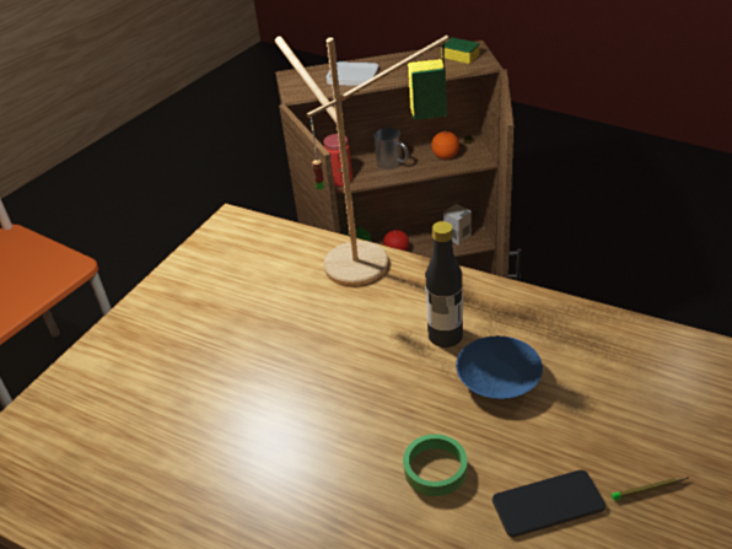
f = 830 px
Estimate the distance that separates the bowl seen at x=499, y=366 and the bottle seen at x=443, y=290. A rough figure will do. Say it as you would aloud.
sixteen centimetres
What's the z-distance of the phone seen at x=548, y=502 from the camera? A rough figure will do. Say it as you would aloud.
one hundred fourteen centimetres
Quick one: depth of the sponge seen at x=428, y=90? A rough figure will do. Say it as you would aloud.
one hundred thirty-six centimetres
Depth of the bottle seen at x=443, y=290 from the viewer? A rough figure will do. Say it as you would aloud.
one hundred thirty-one centimetres
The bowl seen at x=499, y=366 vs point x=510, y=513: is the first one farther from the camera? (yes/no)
yes
